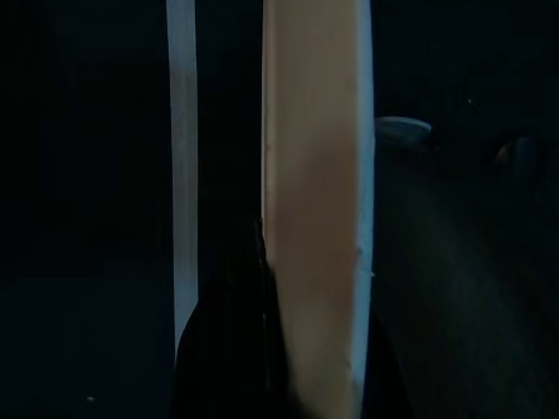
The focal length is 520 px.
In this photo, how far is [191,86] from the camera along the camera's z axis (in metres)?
0.522

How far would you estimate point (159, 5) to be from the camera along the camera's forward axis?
493 mm

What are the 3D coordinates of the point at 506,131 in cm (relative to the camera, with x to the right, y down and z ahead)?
(27.1, -9.5, 62.1)

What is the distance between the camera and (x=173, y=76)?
51.8 cm

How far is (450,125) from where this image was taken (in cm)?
61.0

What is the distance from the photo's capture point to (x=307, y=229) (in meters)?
0.068

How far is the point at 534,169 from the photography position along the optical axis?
2.080ft

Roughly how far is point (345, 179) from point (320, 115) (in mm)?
12

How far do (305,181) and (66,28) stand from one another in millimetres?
510

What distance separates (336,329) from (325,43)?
0.122 feet

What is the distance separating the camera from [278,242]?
79 mm

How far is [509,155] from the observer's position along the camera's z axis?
2.061ft

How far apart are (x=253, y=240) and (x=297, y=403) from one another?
0.028 m

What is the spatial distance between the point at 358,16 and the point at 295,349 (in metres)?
0.045

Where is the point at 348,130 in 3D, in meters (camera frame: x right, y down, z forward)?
(0.008, -0.010, 0.061)

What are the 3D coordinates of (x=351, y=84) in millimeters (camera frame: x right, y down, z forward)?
(9, -15, 61)

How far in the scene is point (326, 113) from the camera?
0.218ft
